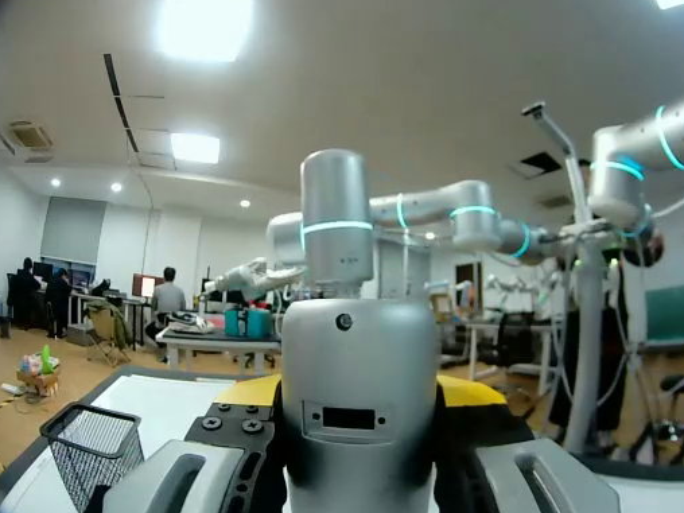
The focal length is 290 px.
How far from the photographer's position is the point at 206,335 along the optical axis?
1.461 metres

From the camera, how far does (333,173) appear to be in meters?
0.374

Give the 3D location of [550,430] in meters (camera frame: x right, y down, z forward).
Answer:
(1.392, 1.207, 1.288)

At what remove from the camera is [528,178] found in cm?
307.4

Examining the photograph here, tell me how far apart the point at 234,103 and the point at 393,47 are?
1472 mm

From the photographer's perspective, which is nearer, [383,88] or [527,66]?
[527,66]

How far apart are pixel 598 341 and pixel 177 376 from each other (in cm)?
128.3

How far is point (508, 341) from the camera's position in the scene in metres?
2.356

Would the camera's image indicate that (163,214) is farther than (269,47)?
Yes

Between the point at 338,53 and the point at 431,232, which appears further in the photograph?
the point at 431,232

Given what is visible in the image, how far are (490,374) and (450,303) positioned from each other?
4.451 ft

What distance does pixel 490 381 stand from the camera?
279.5 centimetres

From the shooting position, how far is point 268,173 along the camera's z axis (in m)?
3.659

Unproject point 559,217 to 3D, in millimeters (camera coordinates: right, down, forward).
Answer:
(3928, -722, 4057)

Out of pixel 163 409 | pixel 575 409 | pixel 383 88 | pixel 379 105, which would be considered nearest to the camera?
pixel 163 409

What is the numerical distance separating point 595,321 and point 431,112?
217.5 centimetres

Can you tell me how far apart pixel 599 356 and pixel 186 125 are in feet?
11.742

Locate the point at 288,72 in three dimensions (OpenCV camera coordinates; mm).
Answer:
(-441, -1427, 1859)

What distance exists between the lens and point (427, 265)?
5324mm

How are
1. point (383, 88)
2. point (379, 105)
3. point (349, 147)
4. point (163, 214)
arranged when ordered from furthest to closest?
point (163, 214), point (349, 147), point (379, 105), point (383, 88)

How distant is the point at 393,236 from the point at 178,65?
4358mm

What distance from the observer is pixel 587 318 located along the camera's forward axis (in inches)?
26.56

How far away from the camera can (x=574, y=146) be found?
210.8 cm
